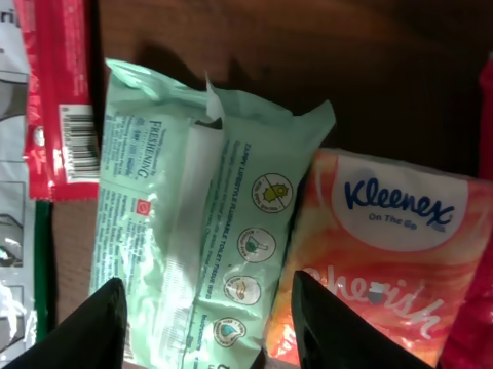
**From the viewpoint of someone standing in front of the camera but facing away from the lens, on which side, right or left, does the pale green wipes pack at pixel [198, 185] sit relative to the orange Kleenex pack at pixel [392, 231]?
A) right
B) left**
B) left

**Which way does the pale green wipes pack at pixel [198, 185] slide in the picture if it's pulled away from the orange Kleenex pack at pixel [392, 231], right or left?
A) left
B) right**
A) left

